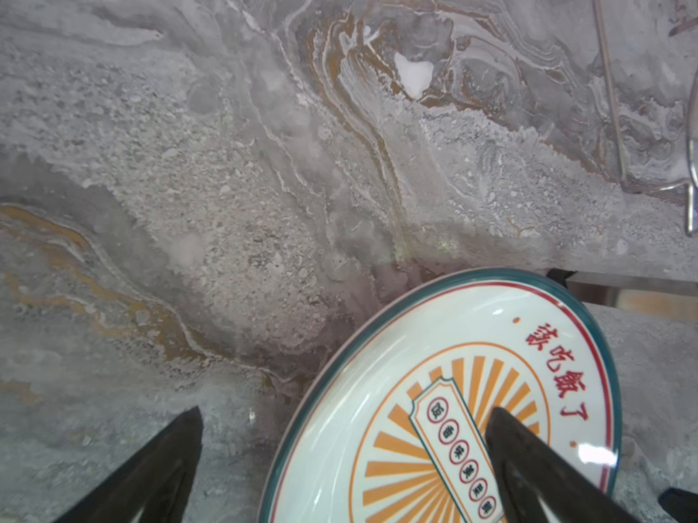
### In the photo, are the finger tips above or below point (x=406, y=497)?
In the photo, the finger tips are above point (x=406, y=497).

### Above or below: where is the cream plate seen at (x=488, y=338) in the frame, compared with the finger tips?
The cream plate seen at (x=488, y=338) appears above the finger tips in the frame.

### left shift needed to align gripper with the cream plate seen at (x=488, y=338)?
No

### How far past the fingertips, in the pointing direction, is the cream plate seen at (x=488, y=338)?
That'd be 2.0 in.

